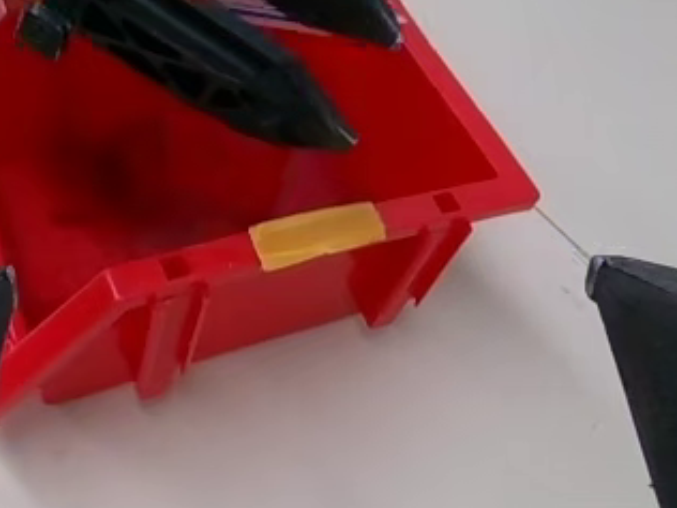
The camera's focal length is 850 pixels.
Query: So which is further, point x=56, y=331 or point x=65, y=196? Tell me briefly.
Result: The farther one is point x=65, y=196.
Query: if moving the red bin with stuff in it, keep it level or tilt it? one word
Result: level
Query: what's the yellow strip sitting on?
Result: the red bin's rim
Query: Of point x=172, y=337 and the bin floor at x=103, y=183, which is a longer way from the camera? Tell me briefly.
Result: Probably the bin floor at x=103, y=183.
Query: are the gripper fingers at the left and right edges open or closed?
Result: open, fingers wide apart
